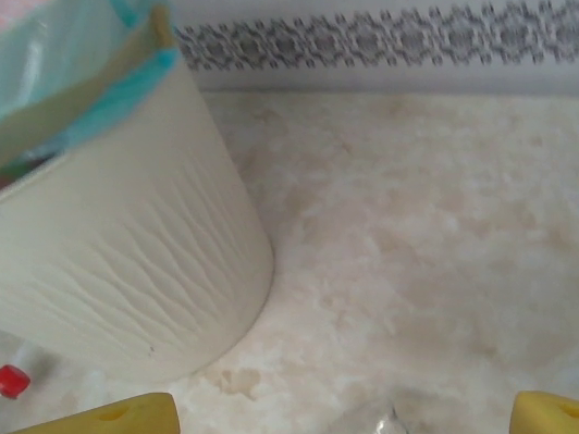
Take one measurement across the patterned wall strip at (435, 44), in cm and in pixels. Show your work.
Actual span ~ 6.8 cm
Endpoints: (432, 9), (437, 65)
Span in the image = sqrt((437 - 432)**2 + (65 - 9)**2) = 56 px
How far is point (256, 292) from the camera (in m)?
0.41
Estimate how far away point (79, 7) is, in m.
0.21
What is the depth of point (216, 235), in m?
0.34
